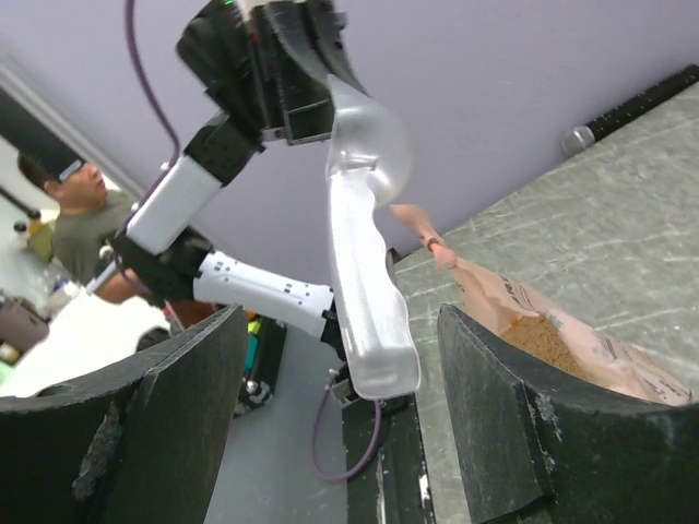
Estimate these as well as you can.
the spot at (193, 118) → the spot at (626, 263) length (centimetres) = 71.7
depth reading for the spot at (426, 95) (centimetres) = 75.5
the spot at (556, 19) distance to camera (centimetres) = 69.5
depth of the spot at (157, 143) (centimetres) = 78.9
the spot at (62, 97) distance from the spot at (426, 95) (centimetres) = 63.5
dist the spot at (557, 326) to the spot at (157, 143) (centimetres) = 74.9
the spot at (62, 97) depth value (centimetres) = 73.9
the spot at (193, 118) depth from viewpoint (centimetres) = 75.7
